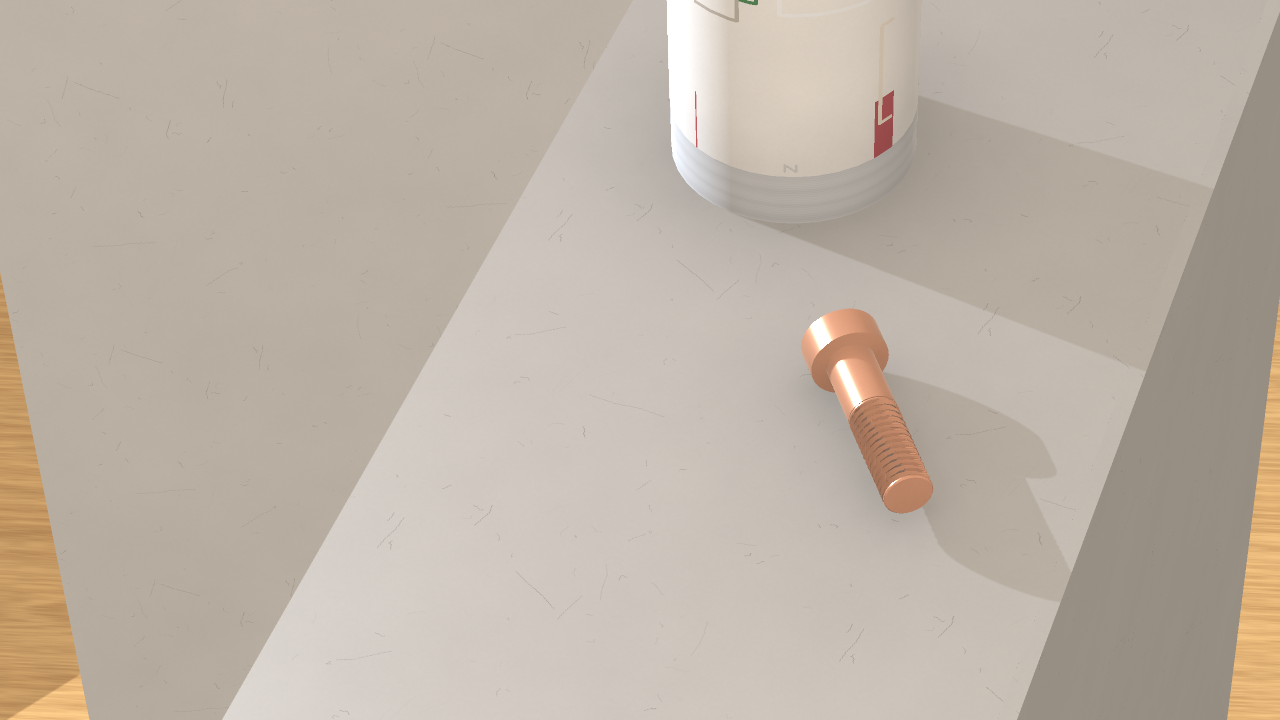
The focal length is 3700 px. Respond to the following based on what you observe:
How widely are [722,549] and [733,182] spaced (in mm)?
113

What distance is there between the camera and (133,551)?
1.219 m

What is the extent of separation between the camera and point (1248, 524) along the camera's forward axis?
116.4cm

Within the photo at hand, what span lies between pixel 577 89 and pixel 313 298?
0.112 m

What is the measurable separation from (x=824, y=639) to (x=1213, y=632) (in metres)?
0.360

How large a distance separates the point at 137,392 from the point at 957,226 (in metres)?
0.364

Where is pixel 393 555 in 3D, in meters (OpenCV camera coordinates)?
(-0.055, 0.043, 0.823)

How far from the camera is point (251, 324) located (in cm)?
115.7

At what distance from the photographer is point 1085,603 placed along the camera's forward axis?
0.845 metres

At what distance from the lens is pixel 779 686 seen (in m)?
0.792

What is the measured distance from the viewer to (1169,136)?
36.16 inches

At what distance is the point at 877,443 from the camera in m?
0.824

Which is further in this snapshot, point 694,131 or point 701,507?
point 694,131

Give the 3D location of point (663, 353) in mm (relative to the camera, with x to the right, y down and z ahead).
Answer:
(5, -2, 867)

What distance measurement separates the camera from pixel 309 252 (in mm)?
1140

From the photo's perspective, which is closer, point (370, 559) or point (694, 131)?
point (370, 559)

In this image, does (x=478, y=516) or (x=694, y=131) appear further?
(x=694, y=131)

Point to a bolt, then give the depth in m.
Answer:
(868, 403), 0.833 m
